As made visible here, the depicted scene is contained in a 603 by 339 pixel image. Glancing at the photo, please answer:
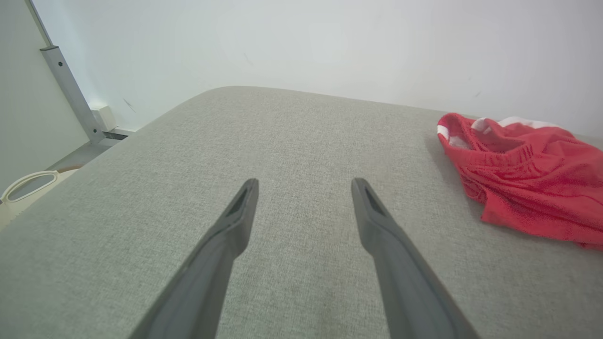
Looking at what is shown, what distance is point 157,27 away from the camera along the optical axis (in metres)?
0.611

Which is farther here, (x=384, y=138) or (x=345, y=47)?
(x=345, y=47)

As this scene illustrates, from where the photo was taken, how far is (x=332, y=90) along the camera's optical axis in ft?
2.018

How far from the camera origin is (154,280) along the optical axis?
0.541 ft

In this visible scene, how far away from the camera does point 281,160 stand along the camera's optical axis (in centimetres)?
26.1

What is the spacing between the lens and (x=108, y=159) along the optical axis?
27.8cm

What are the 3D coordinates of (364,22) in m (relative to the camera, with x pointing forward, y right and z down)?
(0.514, 0.141, -0.360)

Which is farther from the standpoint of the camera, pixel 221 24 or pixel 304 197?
pixel 221 24

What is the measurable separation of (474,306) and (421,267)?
0.463 feet

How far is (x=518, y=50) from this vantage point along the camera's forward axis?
0.477 metres

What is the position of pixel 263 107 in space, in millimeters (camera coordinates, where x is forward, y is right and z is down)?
(378, -65, -120)

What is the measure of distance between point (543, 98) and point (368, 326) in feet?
2.321

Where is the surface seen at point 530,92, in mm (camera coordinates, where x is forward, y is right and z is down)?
(515, 540, -206)

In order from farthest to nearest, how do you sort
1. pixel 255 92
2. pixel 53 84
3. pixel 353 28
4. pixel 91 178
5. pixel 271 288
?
pixel 53 84
pixel 353 28
pixel 255 92
pixel 91 178
pixel 271 288

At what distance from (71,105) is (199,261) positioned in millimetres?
952

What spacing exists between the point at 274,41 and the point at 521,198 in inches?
23.40

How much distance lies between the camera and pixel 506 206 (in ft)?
0.638

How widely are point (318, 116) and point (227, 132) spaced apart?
137 mm

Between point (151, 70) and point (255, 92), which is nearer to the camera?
point (255, 92)

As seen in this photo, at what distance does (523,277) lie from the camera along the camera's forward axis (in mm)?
170

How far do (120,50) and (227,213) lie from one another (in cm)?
88.9

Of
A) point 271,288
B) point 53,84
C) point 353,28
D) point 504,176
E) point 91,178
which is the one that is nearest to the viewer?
point 271,288

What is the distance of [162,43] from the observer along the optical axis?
2.076ft
